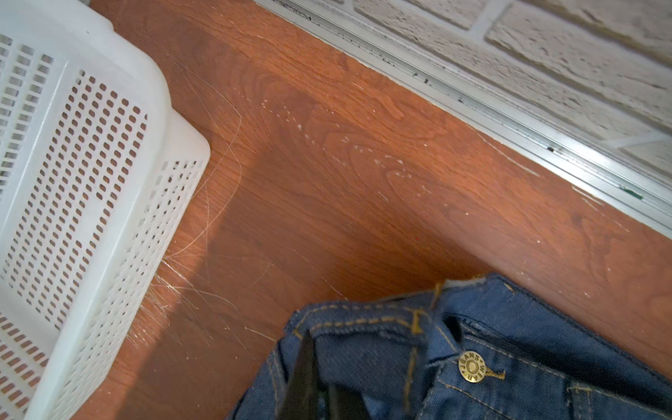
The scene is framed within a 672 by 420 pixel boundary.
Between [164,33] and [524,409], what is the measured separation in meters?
0.44

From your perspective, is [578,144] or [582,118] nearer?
[582,118]

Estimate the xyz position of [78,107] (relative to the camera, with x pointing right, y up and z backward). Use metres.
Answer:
(-0.276, 0.103, -0.244)

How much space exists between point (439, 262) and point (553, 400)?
11.5 cm

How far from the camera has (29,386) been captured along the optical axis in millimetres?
231

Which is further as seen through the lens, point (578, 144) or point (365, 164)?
point (578, 144)

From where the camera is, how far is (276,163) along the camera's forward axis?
0.23 metres

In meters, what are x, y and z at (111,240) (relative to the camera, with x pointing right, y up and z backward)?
(-0.127, -0.016, -0.133)

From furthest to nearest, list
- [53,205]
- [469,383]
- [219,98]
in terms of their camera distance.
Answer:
[53,205], [219,98], [469,383]

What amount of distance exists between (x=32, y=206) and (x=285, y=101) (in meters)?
0.31

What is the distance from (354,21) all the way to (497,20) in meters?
0.14

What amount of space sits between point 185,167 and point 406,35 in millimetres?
234

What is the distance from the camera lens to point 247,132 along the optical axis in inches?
9.08

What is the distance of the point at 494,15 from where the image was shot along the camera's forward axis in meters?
0.17

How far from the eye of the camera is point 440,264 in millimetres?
217

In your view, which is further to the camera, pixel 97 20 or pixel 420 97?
pixel 420 97

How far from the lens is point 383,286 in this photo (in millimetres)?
224

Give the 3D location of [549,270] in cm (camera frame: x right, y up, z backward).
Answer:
(16.8, -4.4, -20.8)

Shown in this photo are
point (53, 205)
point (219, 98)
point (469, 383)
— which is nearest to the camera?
point (469, 383)

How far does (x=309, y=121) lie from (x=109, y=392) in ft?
1.17

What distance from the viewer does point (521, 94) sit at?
0.23 meters

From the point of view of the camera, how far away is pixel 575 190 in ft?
0.66

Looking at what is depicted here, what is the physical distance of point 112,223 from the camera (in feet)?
0.43
